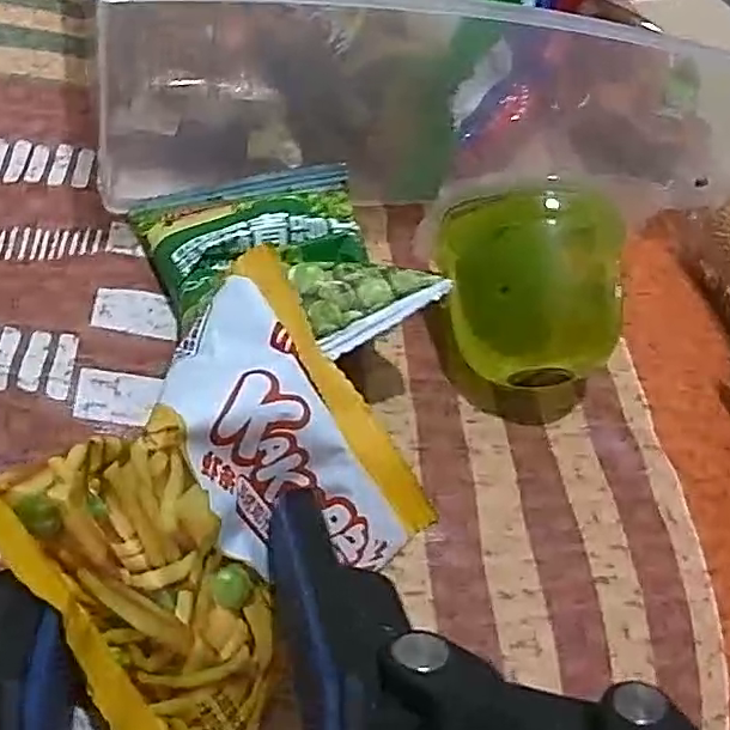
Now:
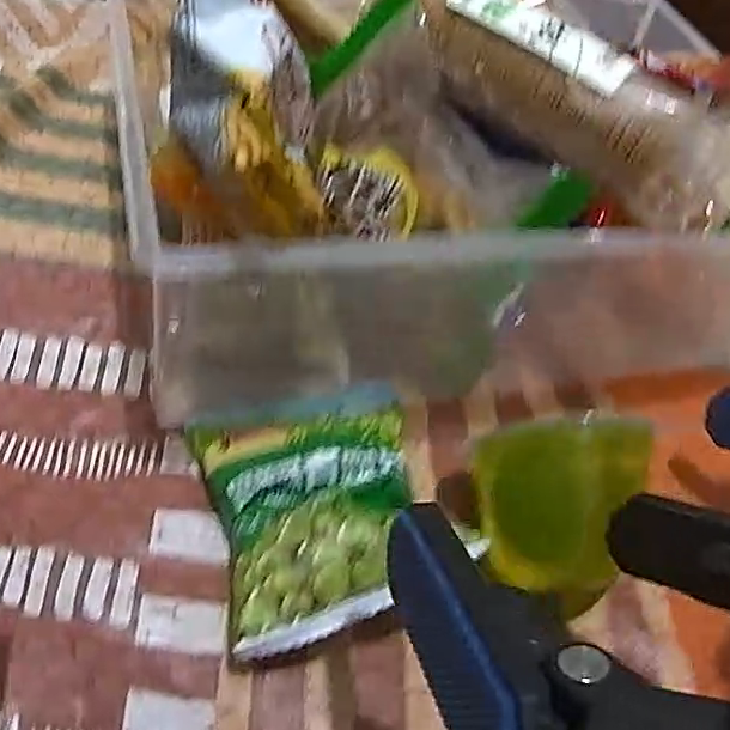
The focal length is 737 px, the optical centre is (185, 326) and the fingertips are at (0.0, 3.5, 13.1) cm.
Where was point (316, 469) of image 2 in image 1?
[264, 231]
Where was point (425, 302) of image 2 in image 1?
[377, 93]
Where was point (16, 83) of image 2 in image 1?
out of view
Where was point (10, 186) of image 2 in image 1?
out of view
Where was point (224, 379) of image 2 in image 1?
[173, 171]
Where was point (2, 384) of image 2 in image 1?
out of view
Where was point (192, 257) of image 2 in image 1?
out of view
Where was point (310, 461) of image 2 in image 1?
[257, 224]
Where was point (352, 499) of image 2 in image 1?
[303, 254]
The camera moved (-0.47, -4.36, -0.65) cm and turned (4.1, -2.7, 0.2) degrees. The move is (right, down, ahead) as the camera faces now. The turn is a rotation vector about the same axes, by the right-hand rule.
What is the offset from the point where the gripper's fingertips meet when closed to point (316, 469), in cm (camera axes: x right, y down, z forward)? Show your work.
Same point in image 1: (264, 231)
Lens distortion: small
Without the rotation = (264, 231) rotated by (-4.1, 2.7, -0.2) degrees = (298, 283)
Shift in y = 283 - 469 = -186 px
Pixels from centre = 283 - 326 = -43 px
Depth = (focal length * move down - pixels from centre * move ahead) / shift = (737 * (-4.36) - (-43) * (-0.65)) / (-186) = (-3213.32 - 27.95) / (-186) = -3241.27 / (-186) = 17.4 cm
Right of the camera: about 3.2 cm
Down from the camera: about 3.5 cm
Offset = (right, down, depth) - fingertips = (3.2, 3.5, 17.4) - (0.0, 3.5, 13.1) = (3.2, 0.0, 4.3) cm
Between the fingers? no
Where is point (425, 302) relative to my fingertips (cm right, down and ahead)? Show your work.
Same point in image 1: (377, 93)
Lens distortion: too large to triangulate
Depth by eye: about 16.8 cm
Right of the camera: about 5.7 cm
Down from the camera: about -0.6 cm
Offset = (right, down, depth) - fingertips = (5.7, -0.6, 16.8) - (0.0, 3.5, 13.1) = (5.7, -4.1, 3.7) cm
Between the fingers? no
